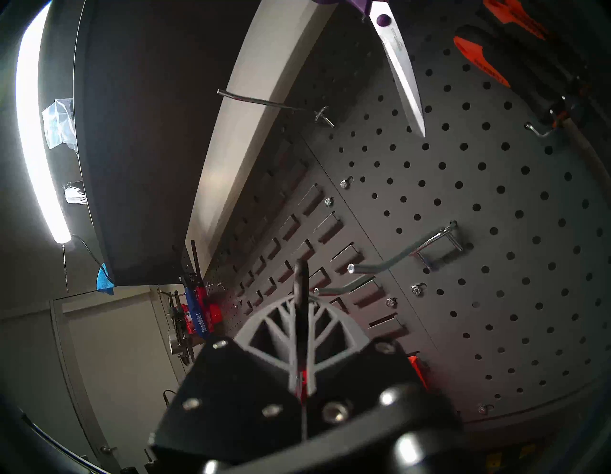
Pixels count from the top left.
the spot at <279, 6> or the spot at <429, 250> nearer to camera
The spot at <429, 250>

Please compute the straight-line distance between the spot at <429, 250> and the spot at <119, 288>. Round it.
111 in

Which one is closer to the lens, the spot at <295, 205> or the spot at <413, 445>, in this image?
The spot at <413, 445>

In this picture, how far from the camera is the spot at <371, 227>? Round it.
11 in

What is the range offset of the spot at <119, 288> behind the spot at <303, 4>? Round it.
68 in

